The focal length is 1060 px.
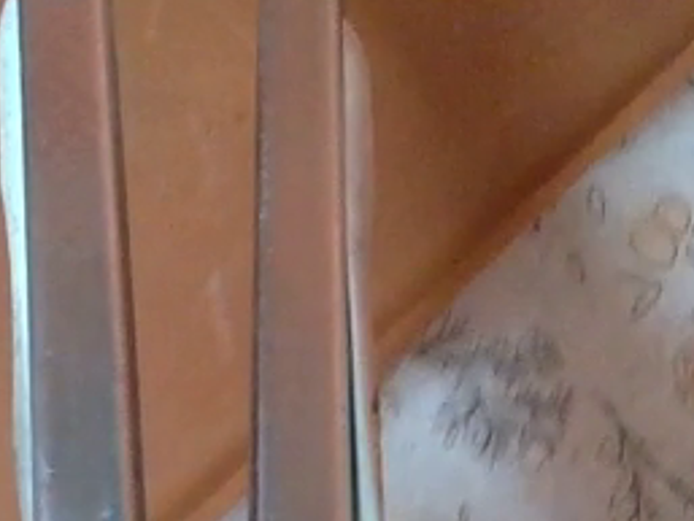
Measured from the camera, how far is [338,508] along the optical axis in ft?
0.241

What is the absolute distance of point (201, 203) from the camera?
0.169 meters

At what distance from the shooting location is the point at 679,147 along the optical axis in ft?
0.651

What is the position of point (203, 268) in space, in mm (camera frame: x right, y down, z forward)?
(-23, 1, 167)

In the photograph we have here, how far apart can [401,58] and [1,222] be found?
0.073 metres

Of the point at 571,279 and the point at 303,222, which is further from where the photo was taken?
the point at 571,279

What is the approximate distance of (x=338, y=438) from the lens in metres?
0.076

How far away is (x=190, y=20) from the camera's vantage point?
178 millimetres

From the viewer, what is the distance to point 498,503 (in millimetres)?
171

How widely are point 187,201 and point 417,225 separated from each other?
38 mm

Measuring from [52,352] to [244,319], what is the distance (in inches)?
3.61

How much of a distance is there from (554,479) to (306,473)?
0.357ft

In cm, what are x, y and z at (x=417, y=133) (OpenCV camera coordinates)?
(1.1, -2.1, 18.2)

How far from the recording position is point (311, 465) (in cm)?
7.5

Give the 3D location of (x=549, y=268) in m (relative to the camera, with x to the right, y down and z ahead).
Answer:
(0.033, 0.002, 0.186)

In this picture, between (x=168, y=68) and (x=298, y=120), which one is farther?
(x=168, y=68)

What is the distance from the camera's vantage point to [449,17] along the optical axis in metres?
0.190

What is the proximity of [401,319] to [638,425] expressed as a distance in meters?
0.045

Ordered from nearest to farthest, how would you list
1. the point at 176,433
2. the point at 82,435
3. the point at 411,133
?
the point at 82,435
the point at 176,433
the point at 411,133

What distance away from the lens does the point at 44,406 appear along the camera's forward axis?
0.240ft

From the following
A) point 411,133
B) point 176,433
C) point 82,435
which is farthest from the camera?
point 411,133

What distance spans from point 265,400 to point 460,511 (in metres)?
0.101

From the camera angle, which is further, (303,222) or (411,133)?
(411,133)
